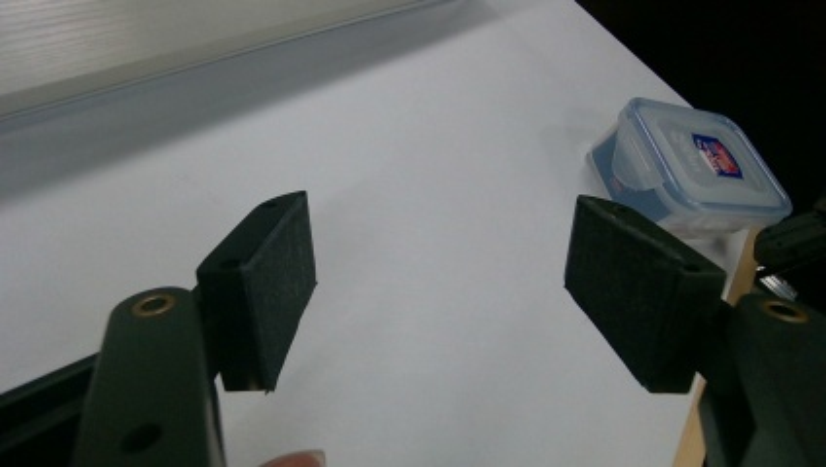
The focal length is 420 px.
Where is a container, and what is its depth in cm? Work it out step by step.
Pixel: (690, 166)
Endpoints: (613, 127), (778, 219)
Span in the image = √((778 - 613)² + (219 - 127)²) = 189 px
Real span ≈ 12.2 cm
Distance from the camera = focal length × real span / span in the image = 420 × 12.2 / 189 = 27.1 cm
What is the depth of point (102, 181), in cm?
17.7
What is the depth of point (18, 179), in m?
0.17
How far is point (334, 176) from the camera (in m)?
0.22
